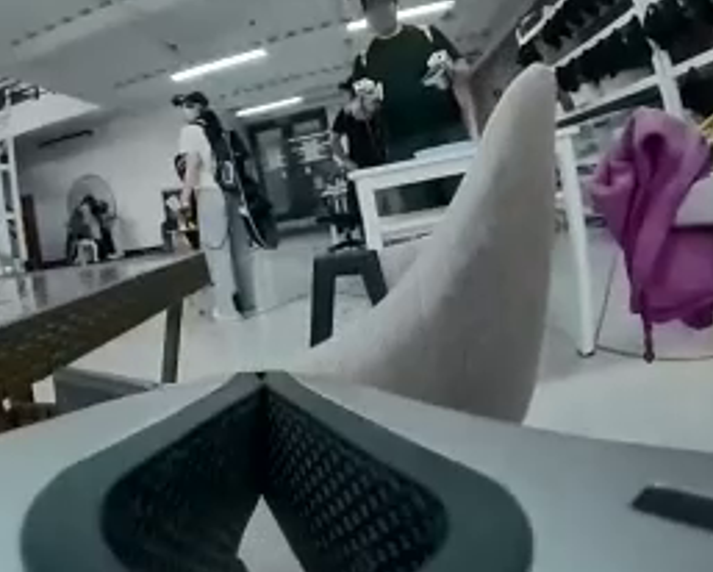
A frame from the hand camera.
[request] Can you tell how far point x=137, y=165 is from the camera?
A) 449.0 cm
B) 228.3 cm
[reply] A
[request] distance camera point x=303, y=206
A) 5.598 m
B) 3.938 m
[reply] A
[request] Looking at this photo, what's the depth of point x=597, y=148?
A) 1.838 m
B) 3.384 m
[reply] B
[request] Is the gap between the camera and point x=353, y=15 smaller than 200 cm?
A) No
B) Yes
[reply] A
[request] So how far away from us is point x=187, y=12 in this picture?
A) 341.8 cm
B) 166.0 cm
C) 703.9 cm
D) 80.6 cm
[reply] A
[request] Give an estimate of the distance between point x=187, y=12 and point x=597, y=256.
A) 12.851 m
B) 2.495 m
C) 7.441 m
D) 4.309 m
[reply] D
